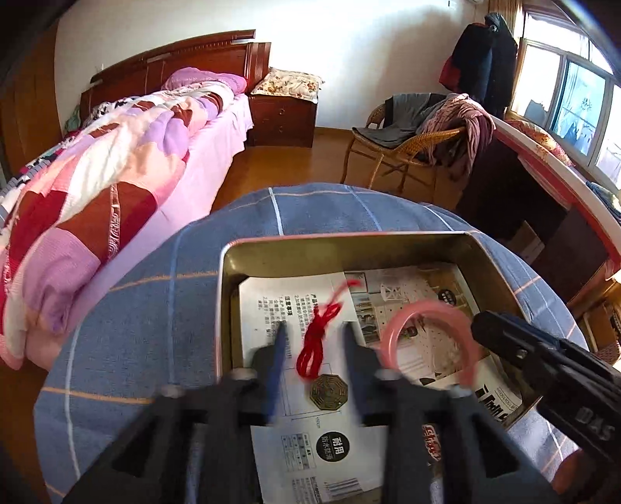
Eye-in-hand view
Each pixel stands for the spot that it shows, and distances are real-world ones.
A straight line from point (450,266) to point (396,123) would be 126.1 cm long.
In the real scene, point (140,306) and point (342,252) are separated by 15.1 cm, point to point.
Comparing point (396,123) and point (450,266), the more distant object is point (396,123).
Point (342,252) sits 16.1 cm from the camera.
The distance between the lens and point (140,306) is 13.7 cm.
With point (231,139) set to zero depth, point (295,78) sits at 30.4 cm.
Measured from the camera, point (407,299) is 17.6 cm away.
